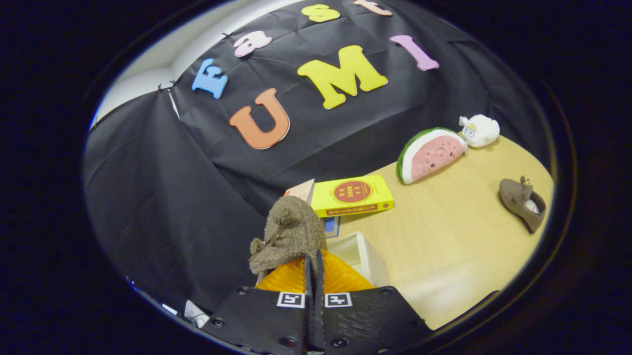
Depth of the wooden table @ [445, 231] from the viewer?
Around 28.4 cm.

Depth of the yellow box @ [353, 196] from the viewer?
Around 50.4 cm.

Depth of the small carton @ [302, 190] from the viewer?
Around 67.6 cm.

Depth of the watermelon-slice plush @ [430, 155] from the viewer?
Around 43.6 cm.

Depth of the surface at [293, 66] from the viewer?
Around 57.4 cm.

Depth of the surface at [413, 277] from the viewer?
Around 23.6 cm.

